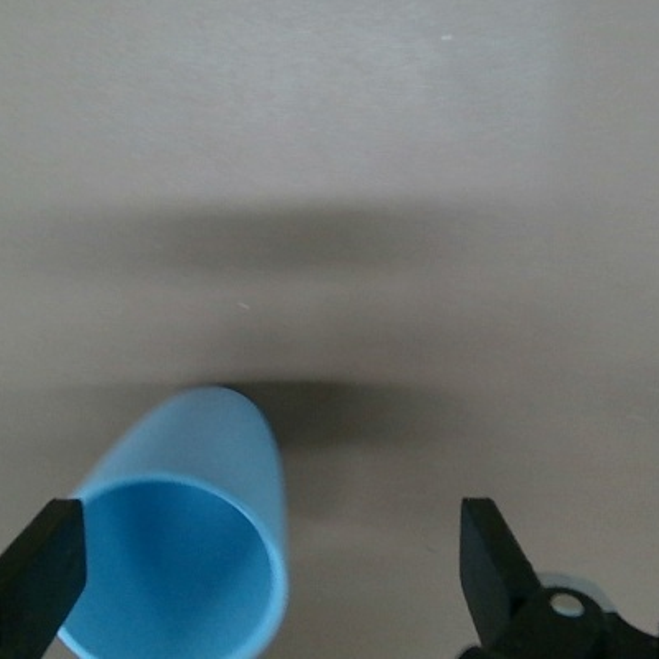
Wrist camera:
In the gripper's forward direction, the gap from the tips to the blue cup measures 0.128 m.
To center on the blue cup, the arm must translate left.
